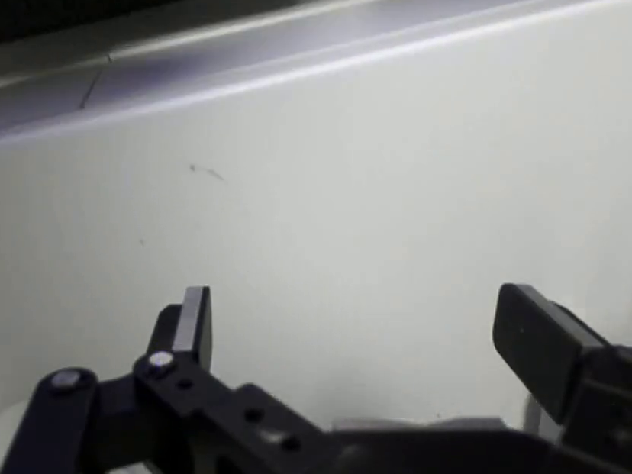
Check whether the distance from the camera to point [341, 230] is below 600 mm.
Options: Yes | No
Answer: Yes
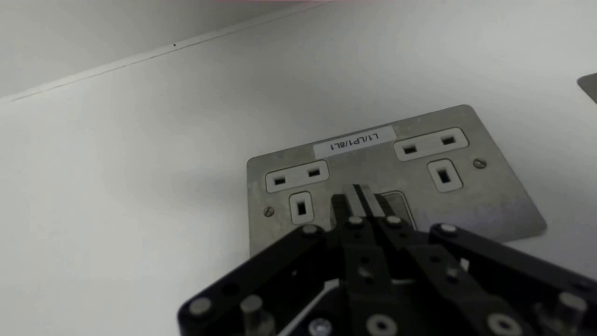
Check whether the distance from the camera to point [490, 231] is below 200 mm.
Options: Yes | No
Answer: Yes
